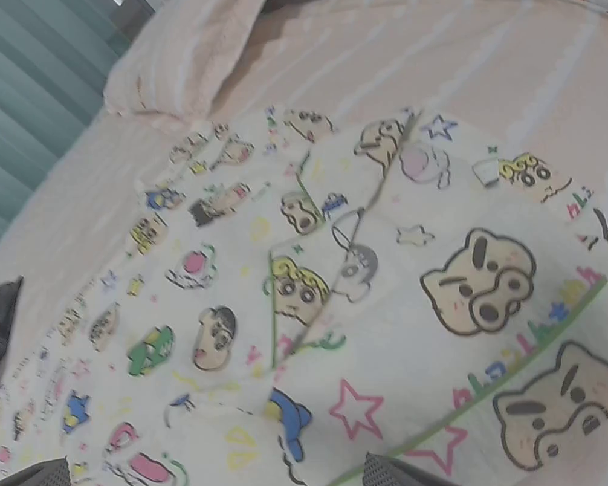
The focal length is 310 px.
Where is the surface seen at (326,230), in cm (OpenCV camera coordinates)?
(1.5, -0.8, 22.0)

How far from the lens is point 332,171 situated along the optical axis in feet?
0.813

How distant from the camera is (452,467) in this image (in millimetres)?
106

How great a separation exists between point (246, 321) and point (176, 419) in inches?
3.12

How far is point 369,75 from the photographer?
0.336m

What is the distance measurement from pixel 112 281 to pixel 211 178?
153mm

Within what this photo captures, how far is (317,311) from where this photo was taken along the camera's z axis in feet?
0.600

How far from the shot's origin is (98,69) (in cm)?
121.0

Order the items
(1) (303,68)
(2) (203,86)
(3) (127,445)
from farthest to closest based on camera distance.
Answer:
(2) (203,86), (1) (303,68), (3) (127,445)

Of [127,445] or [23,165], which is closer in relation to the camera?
[127,445]

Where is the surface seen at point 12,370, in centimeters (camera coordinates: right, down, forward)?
(-40.5, 16.7, 28.8)

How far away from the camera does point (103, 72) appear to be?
123.2 cm

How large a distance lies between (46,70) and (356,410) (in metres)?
1.670

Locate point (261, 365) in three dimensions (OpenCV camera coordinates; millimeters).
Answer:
(-23, 72, 176)

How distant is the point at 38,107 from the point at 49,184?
0.579m

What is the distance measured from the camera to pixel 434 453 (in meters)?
0.111

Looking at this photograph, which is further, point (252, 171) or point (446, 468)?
point (252, 171)

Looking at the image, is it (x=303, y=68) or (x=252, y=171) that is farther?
(x=303, y=68)

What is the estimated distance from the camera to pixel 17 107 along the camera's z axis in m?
0.973

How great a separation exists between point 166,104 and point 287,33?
0.770 ft

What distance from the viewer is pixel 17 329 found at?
1.183 feet

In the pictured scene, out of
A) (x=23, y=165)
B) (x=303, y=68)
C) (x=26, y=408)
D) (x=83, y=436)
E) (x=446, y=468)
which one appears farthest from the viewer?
(x=23, y=165)

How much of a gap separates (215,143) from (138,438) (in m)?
0.315
